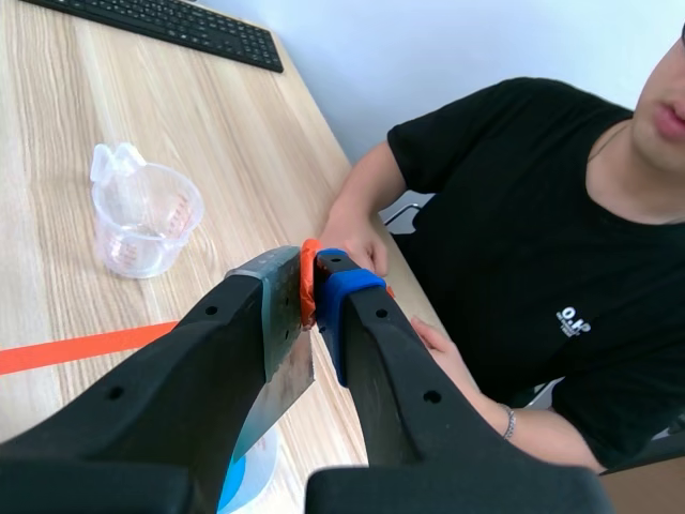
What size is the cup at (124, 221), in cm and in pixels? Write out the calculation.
Real size ≈ 10.5 cm
Edges: (102, 259), (159, 165)
Size in the image = sqrt((159 - 102)^2 + (259 - 165)^2) = 110 px
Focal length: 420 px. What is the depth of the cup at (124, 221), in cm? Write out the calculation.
Distance = focal length * real size / size in the image = 420 * 10.5 / 110 = 40.1 cm
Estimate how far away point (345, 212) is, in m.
0.59
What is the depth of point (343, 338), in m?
0.11
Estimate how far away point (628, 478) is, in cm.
116.0
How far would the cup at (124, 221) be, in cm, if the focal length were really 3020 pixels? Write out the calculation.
Distance = focal length * real size / size in the image = 3020 * 10.5 / 110 = 288.3 cm
